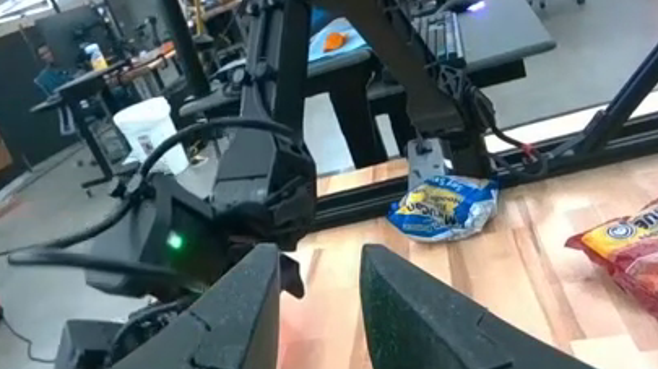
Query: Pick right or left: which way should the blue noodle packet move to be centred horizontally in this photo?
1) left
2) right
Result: 1
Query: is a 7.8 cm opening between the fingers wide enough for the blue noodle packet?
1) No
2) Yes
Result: 1
